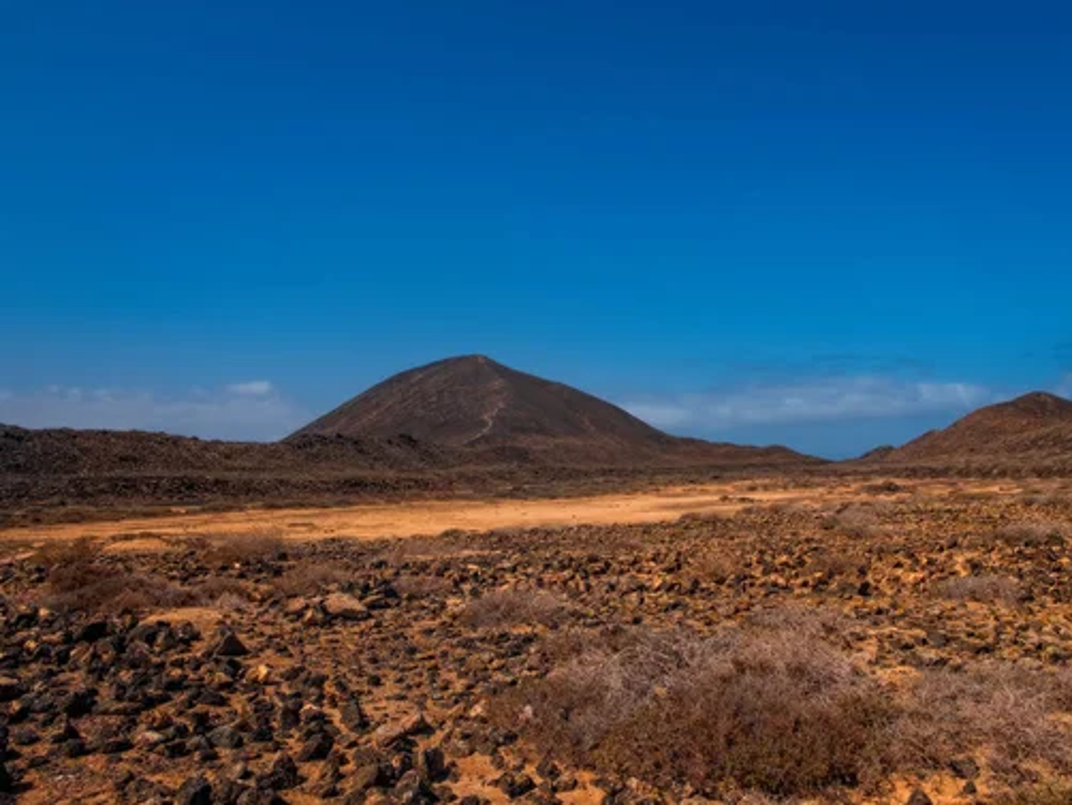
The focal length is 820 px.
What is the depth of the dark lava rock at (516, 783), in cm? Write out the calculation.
Opposite edges: (496, 784), (536, 784)
Real span ≈ 25.2 cm
Apparent span = 536 - 496 = 40 px
Depth = focal length × real span / apparent span = 820 × 25.2 / 40 = 516.6 cm
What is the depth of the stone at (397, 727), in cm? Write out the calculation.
Opposite edges: (372, 739), (427, 718)
Real span ≈ 43.7 cm
Apparent span = √((427 - 372)² + (739 - 718)²) = 59 px
Depth = focal length × real span / apparent span = 820 × 43.7 / 59 = 607.4 cm
